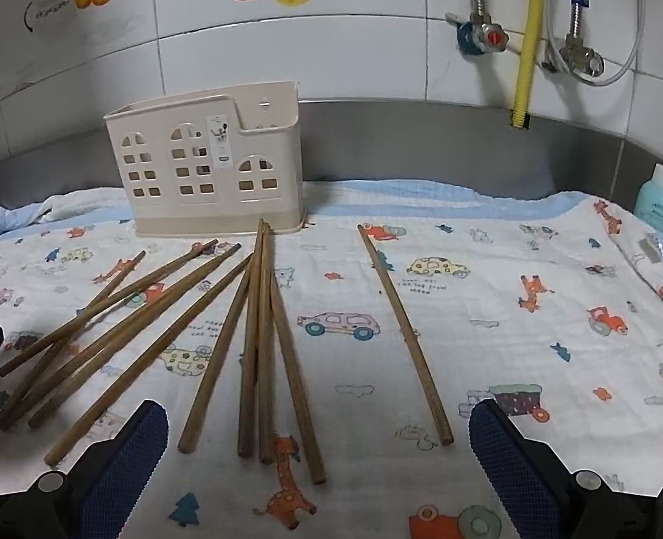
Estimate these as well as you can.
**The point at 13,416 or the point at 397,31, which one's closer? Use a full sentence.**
Between the point at 397,31 and the point at 13,416, the one closer to the camera is the point at 13,416.

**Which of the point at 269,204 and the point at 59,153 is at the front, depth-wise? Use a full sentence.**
When the point at 269,204 and the point at 59,153 are compared by distance to the camera, the closer is the point at 269,204.

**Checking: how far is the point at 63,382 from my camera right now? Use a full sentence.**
The point at 63,382 appears at a camera distance of 209 mm.

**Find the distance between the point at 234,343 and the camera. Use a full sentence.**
Along the camera's viewing axis, the point at 234,343 is 241 mm out.

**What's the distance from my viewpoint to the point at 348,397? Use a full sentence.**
The z-distance from the camera to the point at 348,397 is 205 mm.

